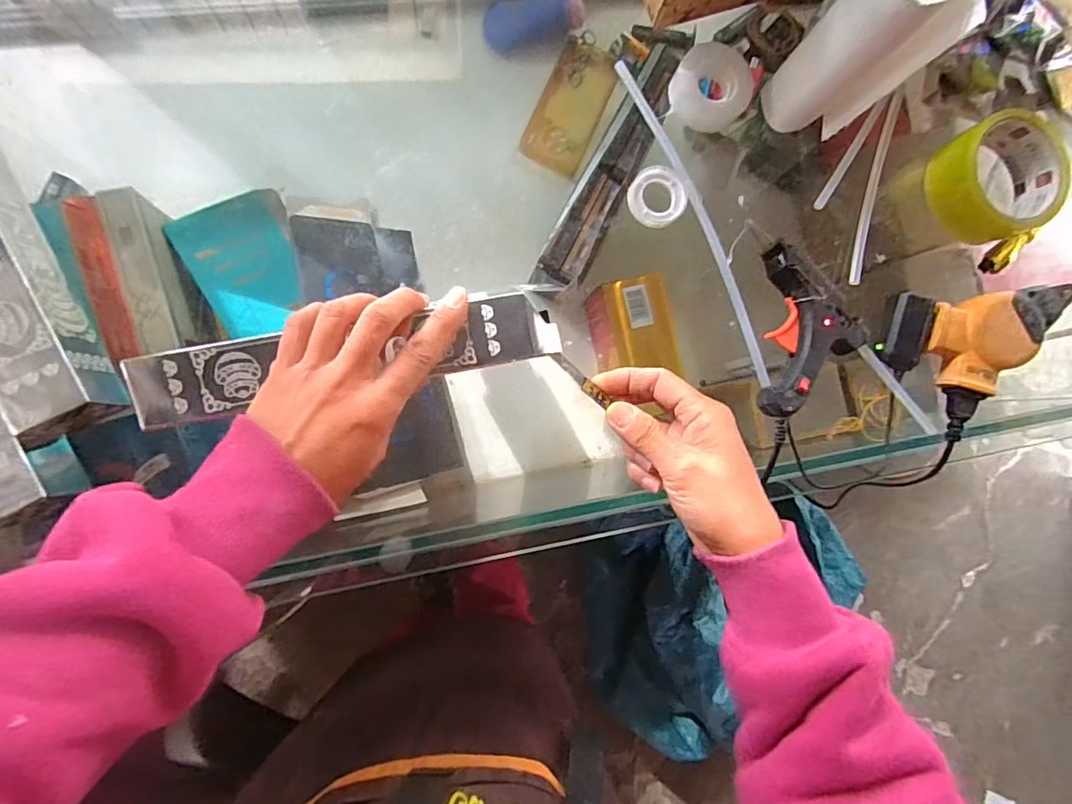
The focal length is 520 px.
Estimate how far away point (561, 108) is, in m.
0.61
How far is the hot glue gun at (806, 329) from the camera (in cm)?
37.8
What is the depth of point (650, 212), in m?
0.38
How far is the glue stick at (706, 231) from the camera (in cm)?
38.9
